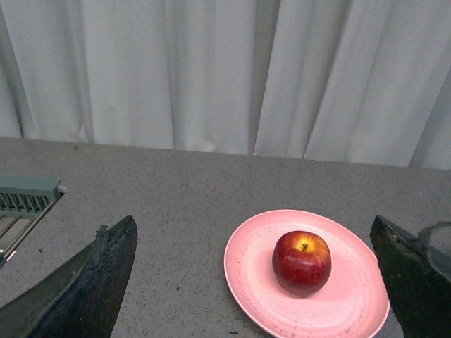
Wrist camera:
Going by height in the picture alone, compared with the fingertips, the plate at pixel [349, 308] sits lower.
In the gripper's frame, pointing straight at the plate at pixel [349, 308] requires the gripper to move down.
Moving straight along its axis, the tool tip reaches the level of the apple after 18 centimetres.
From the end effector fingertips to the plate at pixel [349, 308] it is 35 centimetres.
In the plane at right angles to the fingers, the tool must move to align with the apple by 9 centimetres to the right and 20 centimetres down.
